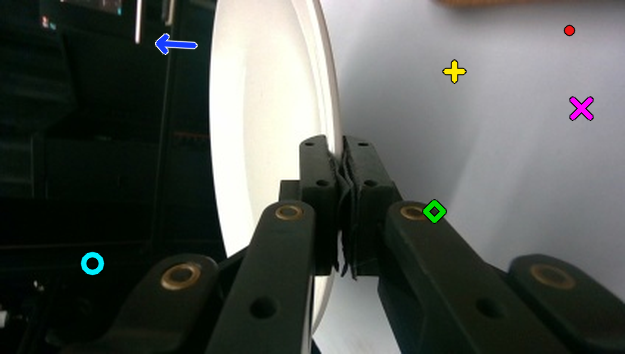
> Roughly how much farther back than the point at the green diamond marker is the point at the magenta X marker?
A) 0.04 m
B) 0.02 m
A
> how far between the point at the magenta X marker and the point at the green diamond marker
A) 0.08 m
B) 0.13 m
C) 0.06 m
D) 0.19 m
A
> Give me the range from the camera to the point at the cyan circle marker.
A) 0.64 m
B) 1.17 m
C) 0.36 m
B
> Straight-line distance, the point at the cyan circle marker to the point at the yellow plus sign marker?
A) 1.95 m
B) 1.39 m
B
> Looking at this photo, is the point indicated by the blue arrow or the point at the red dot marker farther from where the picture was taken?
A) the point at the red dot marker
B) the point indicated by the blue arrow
B
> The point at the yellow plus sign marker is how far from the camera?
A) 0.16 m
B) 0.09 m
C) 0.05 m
A
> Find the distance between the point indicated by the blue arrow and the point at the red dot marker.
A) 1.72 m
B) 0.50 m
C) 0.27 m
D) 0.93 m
A
